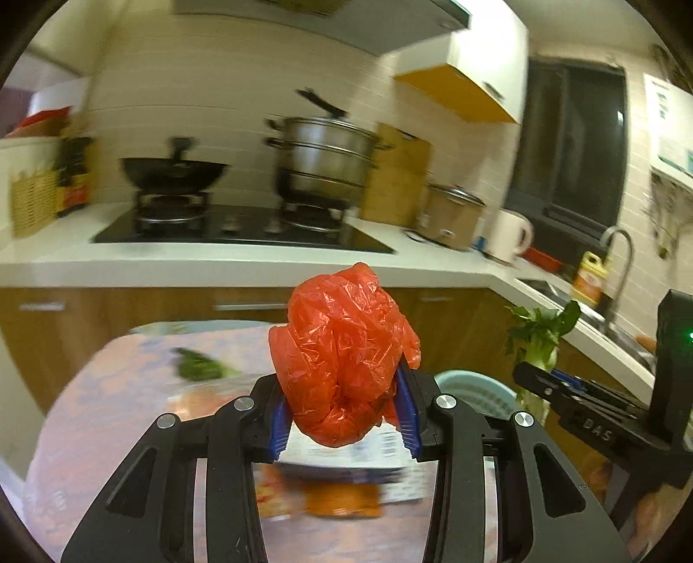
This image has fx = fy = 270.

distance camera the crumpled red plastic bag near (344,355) 91 millimetres
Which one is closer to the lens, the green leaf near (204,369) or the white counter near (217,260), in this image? the green leaf
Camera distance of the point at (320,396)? 85 millimetres
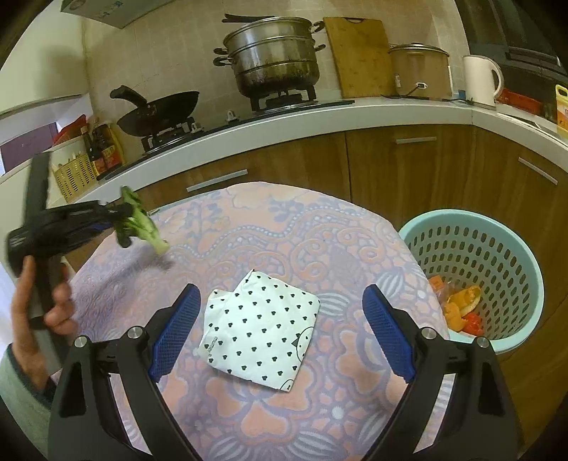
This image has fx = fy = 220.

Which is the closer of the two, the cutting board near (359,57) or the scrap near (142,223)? the scrap
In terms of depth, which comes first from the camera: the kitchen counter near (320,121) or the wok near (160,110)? the kitchen counter
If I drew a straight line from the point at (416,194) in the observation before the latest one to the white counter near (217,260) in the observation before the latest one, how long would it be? 1032 millimetres
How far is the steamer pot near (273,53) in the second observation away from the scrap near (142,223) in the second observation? 567 millimetres
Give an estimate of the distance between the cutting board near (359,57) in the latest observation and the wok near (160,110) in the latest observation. 868 millimetres
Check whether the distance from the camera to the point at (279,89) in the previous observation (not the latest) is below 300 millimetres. no
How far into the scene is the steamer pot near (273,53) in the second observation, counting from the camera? 467 millimetres
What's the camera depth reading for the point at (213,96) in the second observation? 802 millimetres
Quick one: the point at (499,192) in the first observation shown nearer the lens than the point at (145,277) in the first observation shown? no
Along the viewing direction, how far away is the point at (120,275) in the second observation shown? 256 millimetres
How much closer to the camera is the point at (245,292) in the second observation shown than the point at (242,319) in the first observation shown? 322 millimetres
